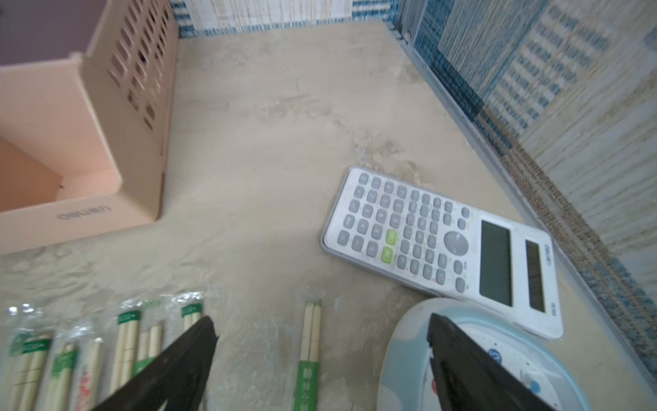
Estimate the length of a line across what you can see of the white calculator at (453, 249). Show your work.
Real size ≈ 18.0 cm
Opposite edges: (334, 204), (557, 289)
Apparent size = sqrt((557 - 334)^2 + (289 - 204)^2) = 239 px
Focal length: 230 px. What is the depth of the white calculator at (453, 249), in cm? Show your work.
Depth = focal length * real size / apparent size = 230 * 18.0 / 239 = 17.3 cm
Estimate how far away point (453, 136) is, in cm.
27.2
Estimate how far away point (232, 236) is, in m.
0.197
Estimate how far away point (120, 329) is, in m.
0.157
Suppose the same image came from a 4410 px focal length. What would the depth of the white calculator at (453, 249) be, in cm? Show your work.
Depth = focal length * real size / apparent size = 4410 * 18.0 / 239 = 332.1 cm
